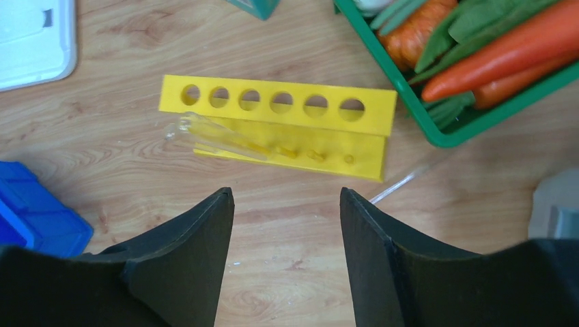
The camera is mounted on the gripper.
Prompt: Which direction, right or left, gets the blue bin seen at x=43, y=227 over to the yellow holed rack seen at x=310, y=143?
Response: Right

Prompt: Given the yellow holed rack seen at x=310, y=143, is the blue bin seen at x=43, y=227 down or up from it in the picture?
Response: Down

